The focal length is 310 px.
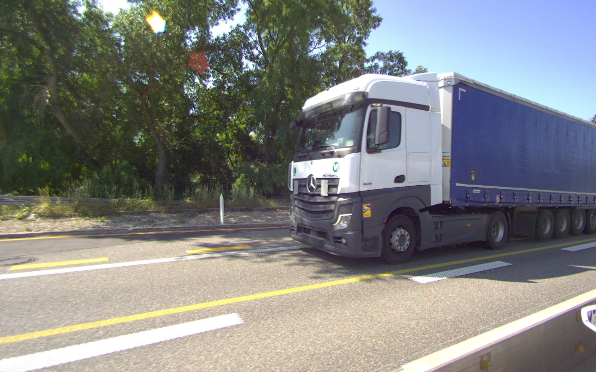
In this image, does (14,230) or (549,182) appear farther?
(549,182)

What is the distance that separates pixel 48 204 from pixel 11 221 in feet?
3.87

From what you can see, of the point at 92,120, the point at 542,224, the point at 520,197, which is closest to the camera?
the point at 520,197

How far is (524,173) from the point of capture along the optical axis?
864 centimetres

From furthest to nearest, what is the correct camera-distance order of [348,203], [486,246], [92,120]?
[92,120] > [486,246] > [348,203]

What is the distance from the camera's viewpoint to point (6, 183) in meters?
14.9

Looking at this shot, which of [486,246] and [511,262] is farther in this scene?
[486,246]

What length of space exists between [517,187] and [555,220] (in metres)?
2.84

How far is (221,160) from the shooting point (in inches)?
795

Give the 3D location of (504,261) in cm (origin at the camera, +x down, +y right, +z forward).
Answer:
(148, 431, 644)

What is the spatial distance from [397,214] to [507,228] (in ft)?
16.2

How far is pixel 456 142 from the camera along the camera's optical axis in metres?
7.00

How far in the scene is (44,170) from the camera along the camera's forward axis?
1798 cm

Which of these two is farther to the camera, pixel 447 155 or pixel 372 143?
pixel 447 155

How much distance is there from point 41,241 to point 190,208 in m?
6.62

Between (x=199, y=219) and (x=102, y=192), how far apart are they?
18.7ft

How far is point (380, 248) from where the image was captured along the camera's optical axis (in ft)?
19.6

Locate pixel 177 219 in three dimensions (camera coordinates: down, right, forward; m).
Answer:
(1.23, -4.94, 12.33)

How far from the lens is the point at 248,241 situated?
7.97m

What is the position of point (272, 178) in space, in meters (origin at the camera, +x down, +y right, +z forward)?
(-0.58, -1.77, 19.26)

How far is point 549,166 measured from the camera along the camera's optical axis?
9571 mm

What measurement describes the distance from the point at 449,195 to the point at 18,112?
837 inches

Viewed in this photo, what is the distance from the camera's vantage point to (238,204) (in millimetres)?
15209
